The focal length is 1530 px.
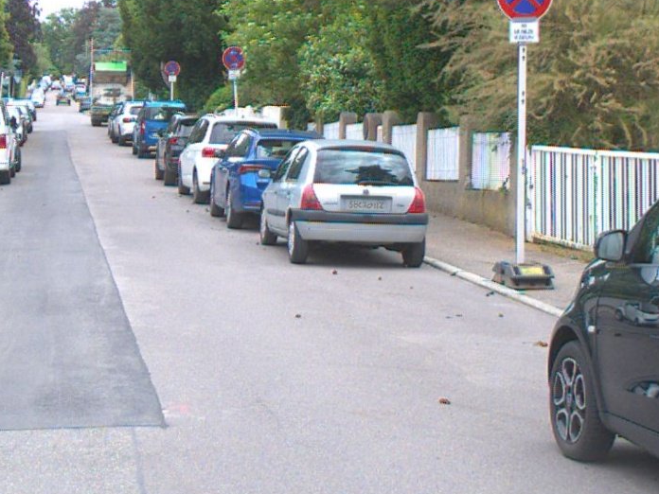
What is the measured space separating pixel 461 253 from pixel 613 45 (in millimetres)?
3680

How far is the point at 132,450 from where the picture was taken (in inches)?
296

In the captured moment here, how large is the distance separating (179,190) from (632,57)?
13.2 meters

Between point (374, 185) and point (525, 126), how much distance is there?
412 cm

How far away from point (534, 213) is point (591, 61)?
2120 millimetres

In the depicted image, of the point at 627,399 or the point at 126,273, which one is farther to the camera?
the point at 126,273

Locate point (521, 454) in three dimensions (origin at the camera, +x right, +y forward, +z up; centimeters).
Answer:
(96, 803, -100)

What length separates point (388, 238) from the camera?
18001 millimetres

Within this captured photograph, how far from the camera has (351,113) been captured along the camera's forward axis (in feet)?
113

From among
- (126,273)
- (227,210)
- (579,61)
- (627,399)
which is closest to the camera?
(627,399)

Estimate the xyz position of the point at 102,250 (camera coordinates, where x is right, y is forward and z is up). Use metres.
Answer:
(-2.76, 18.53, -0.05)

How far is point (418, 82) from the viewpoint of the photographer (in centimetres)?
2643

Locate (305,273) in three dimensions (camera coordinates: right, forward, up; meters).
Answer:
(-0.28, 17.01, -0.28)

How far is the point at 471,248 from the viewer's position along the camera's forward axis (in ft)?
68.4

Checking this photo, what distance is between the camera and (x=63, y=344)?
11008 millimetres

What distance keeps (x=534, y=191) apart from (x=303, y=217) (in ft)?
16.2

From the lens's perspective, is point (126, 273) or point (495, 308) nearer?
point (495, 308)

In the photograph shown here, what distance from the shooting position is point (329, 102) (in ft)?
120

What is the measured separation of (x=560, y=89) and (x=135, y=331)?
10.9 meters

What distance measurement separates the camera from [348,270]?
17515mm

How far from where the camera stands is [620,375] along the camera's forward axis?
7596mm

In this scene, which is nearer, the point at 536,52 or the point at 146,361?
the point at 146,361

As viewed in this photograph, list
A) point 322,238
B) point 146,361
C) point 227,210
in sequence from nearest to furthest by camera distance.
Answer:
point 146,361 < point 322,238 < point 227,210
